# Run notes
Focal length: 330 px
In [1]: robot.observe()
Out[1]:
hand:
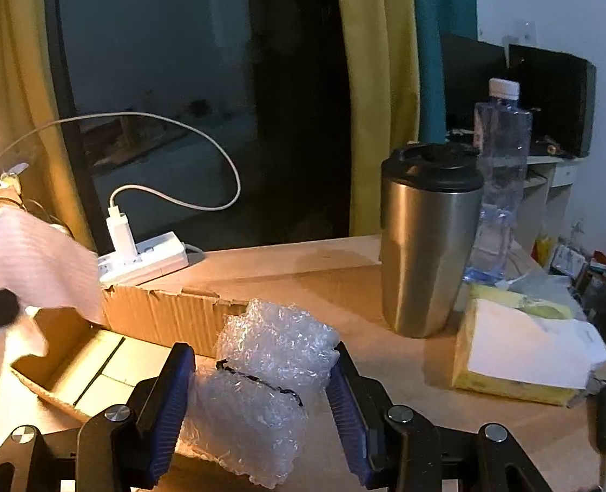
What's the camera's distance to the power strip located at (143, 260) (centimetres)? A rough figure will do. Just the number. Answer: 40
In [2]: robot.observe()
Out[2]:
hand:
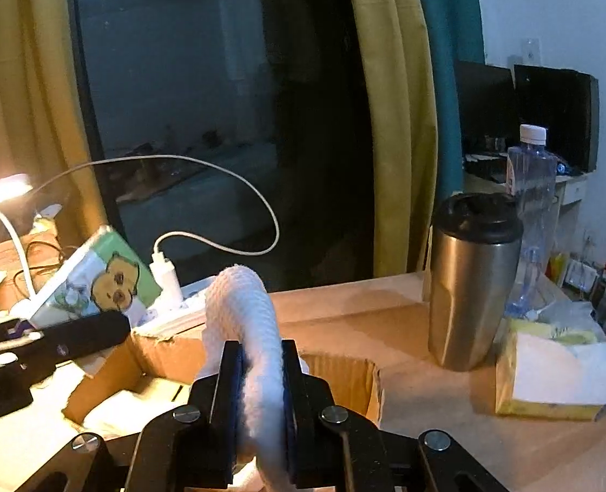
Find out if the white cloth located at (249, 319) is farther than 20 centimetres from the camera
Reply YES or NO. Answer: NO
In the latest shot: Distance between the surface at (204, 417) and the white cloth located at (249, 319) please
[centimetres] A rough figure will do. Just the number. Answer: 5
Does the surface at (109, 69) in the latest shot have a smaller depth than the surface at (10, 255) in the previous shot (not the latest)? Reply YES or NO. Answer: NO
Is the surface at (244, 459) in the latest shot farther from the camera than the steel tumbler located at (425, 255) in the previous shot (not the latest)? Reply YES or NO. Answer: NO
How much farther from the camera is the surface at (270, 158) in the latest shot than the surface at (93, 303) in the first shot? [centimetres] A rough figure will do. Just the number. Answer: 75
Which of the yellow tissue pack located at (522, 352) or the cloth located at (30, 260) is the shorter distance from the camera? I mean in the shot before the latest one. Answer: cloth
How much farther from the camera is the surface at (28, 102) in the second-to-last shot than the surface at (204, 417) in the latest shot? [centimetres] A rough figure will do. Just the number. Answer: 29
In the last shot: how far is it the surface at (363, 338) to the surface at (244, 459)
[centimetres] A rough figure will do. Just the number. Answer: 32
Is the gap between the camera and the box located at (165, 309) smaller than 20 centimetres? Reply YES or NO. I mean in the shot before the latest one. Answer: NO
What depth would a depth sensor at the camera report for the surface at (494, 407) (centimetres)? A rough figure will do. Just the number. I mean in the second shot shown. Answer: 26
